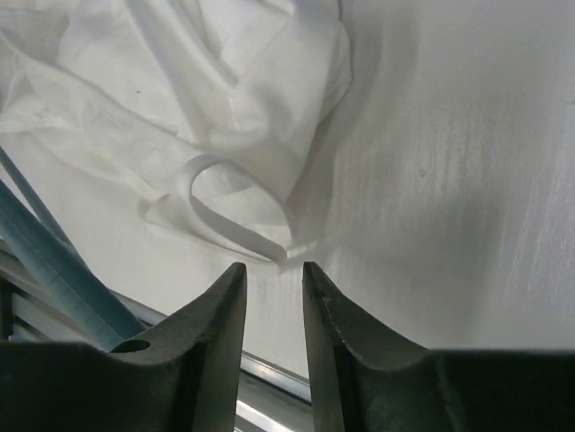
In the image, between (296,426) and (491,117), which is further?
(296,426)

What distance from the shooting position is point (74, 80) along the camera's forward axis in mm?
211

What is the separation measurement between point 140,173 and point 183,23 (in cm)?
7.9

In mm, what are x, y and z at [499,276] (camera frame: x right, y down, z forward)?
(74, 21, 137)

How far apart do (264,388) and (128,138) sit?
0.480 feet

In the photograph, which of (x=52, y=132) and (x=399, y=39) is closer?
(x=399, y=39)

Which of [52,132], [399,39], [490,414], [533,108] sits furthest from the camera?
[52,132]

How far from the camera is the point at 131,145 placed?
0.640 feet

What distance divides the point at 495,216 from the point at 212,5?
0.13 metres

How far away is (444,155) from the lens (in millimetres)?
143

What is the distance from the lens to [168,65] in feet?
0.51

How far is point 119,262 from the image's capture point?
264mm

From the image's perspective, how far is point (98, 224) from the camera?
27.4cm

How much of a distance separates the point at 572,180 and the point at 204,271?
6.77 inches

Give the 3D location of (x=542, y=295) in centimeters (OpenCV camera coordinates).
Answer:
(8.5, 2.7, 13.0)

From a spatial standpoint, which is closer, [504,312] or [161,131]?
[504,312]

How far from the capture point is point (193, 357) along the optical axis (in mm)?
65

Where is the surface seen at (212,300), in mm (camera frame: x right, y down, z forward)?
(-20, 22, 103)

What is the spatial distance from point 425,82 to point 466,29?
0.02m

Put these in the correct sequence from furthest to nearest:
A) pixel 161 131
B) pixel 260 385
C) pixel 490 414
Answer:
pixel 260 385 > pixel 161 131 > pixel 490 414

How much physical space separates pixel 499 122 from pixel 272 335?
0.14 m

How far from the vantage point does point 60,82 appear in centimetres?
21.6

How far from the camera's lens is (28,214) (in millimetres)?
133
